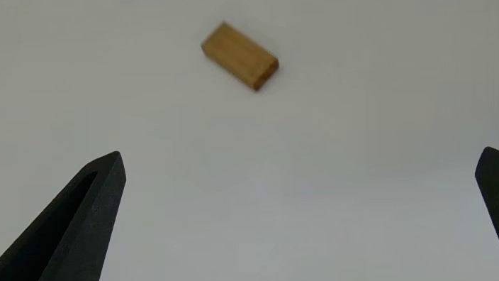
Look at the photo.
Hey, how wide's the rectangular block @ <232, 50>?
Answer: 1.2 inches
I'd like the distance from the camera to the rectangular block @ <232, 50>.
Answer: 14.3 inches
